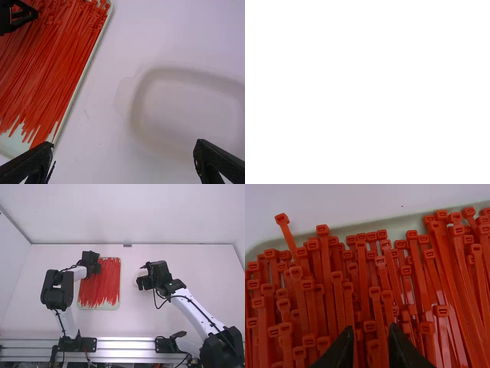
To reach the pale tray at <68, 107>, the hand has to go left.
From the look of it, the shallow translucent container at <184, 111> is 10 inches from the camera.
Relative to my fingers, the shallow translucent container at <184, 111> is on my right.
